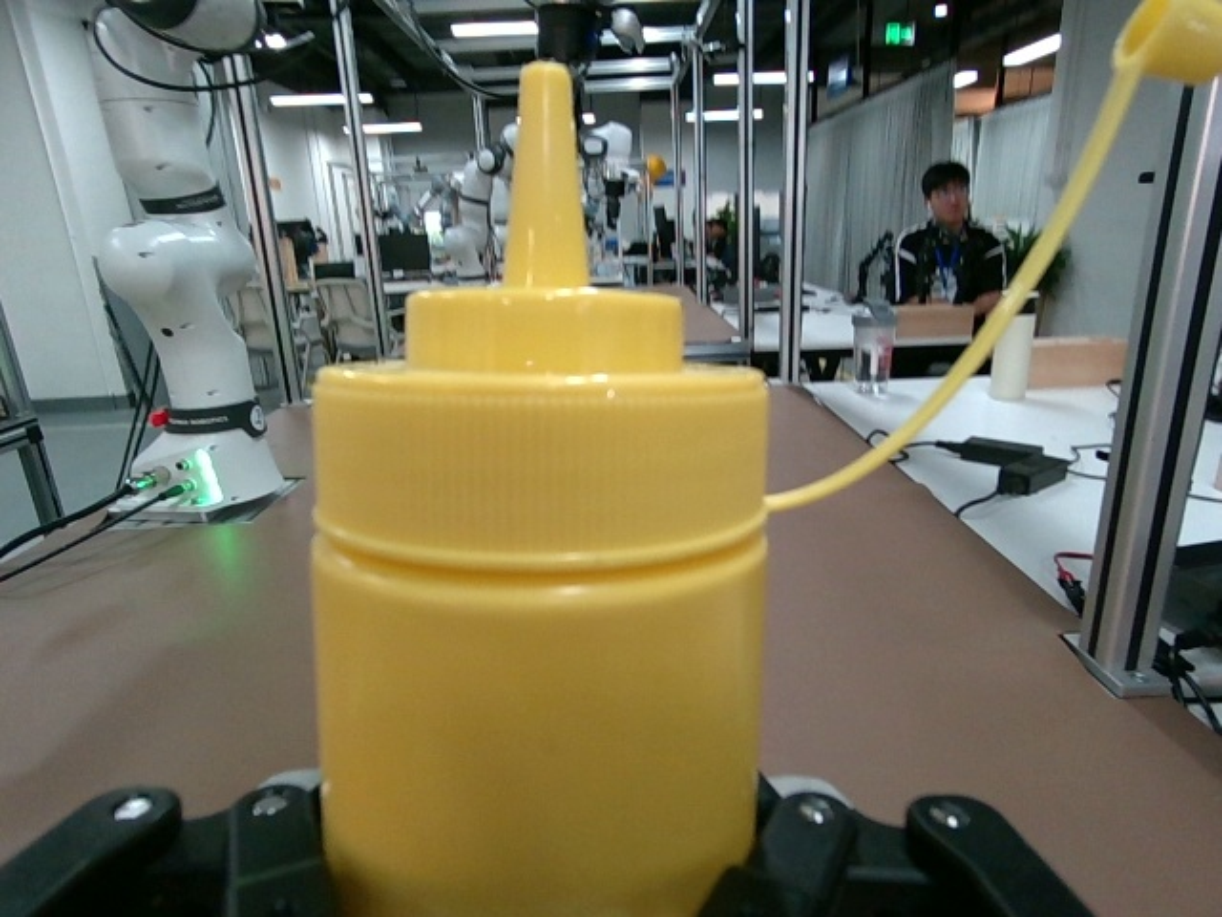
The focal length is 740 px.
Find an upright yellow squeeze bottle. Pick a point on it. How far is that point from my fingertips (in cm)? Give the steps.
Where the fingertips would meet: pixel (567, 731), depth ≈ 16.4 cm
Upright yellow squeeze bottle: pixel (541, 574), depth ≈ 7.3 cm
Forward = object depth − fingertip depth = 7.3 − 16.4 = -9.1 cm
Right of the fingertips ≈ 0.3 cm
Down from the fingertips ≈ -4.9 cm
Total distance = √(forward² + right² + down²) = √((-9.1)² + 0.3² + (-4.9)²) = 10.3 cm
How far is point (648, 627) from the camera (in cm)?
7.6
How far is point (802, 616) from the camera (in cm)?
70.6
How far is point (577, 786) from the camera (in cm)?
7.7
